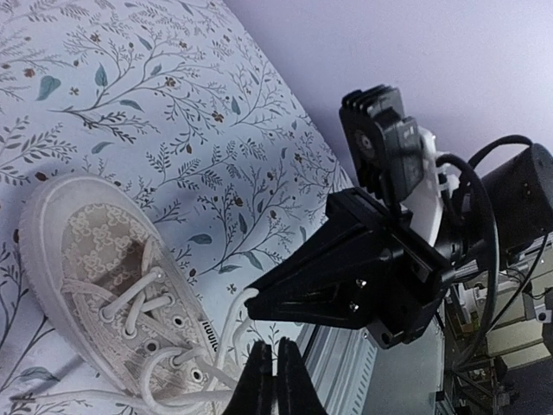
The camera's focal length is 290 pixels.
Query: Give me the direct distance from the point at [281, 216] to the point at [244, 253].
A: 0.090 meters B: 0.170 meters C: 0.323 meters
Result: A
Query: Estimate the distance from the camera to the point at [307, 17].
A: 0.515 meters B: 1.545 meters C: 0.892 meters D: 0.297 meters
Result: A
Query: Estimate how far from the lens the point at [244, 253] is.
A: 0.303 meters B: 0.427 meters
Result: A
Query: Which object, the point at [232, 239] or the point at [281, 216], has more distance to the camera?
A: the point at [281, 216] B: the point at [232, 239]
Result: A
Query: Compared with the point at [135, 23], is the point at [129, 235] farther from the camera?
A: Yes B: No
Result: B
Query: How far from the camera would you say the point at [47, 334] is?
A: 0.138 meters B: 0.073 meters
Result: A
